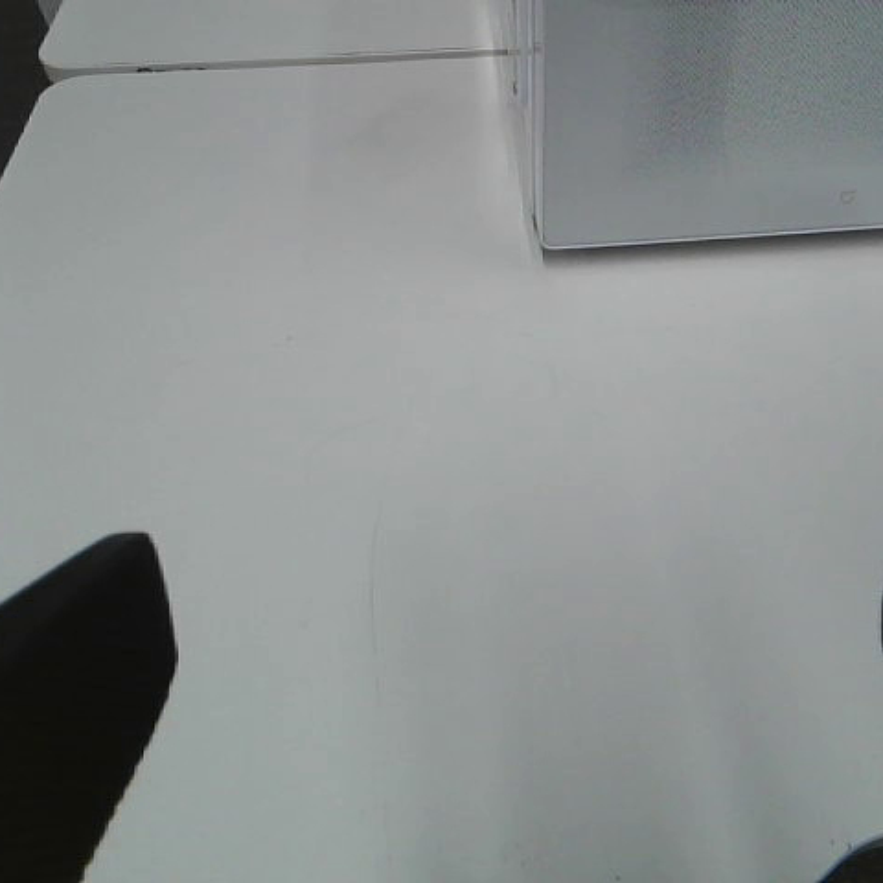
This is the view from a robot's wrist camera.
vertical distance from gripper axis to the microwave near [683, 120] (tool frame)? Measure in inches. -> up: 1.7
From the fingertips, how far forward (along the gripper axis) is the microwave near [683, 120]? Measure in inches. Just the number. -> 14.7
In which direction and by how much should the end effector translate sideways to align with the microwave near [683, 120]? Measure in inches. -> right: 3.2
